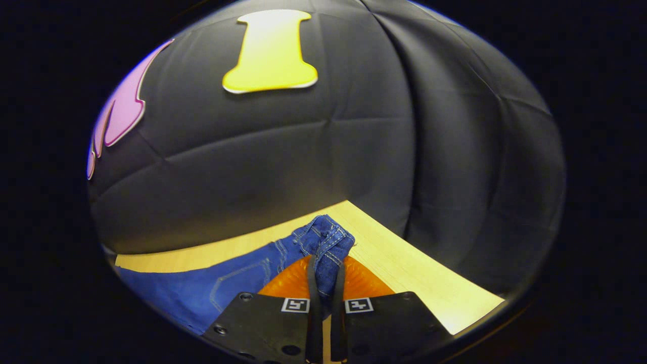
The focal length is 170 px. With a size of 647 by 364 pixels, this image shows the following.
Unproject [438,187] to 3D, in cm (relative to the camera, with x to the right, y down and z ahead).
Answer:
(35.6, 0.4, 41.6)

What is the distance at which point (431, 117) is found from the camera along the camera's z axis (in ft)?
1.12

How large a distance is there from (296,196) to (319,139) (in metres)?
0.14

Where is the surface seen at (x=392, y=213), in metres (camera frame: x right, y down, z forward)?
(0.233, 0.105, 0.513)

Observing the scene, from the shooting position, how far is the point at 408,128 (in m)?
0.37

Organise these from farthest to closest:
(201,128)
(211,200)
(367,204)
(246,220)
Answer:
(367,204), (246,220), (211,200), (201,128)

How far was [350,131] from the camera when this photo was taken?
30.7 cm

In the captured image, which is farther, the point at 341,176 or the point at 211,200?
the point at 341,176

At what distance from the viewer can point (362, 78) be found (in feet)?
0.85

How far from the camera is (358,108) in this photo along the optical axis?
289 mm

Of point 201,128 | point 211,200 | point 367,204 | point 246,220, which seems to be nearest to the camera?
point 201,128

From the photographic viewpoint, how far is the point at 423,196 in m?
0.47

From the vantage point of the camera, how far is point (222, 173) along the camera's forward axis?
0.24m

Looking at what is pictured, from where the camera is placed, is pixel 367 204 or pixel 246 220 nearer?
pixel 246 220

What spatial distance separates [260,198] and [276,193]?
0.114 ft

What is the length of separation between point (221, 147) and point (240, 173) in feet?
0.20

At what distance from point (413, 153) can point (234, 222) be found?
52.3 centimetres

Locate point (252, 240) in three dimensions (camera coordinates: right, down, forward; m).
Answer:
(-0.158, 0.136, 0.314)

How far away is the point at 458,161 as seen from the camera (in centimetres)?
33.8

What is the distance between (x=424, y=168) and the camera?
17.05 inches

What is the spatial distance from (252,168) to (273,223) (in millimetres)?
160

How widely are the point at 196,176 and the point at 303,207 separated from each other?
0.24 metres

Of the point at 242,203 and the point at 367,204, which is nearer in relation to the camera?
the point at 242,203
